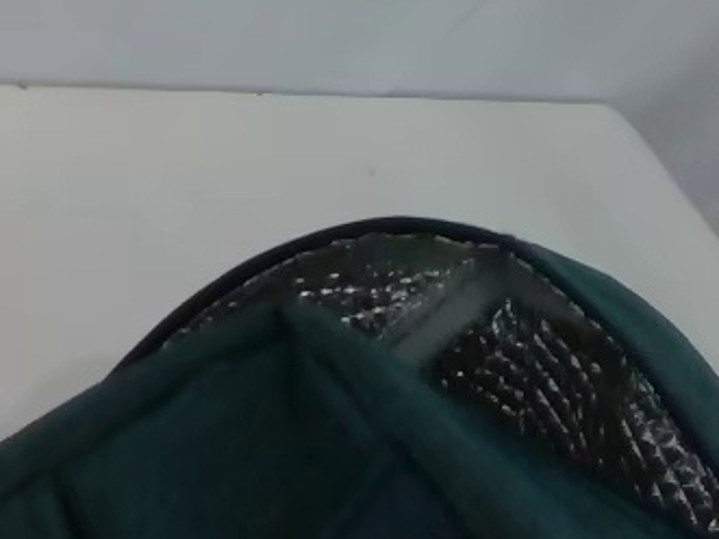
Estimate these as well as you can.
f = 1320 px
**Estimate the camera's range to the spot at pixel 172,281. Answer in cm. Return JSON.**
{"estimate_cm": 47.7}

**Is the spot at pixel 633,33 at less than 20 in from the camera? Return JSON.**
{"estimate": false}

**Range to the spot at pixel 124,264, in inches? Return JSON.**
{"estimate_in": 18.3}

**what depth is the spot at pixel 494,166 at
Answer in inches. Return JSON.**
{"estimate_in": 27.8}

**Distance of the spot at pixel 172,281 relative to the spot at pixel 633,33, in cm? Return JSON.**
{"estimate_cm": 41.4}

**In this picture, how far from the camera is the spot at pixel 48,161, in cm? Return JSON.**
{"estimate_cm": 47.1}

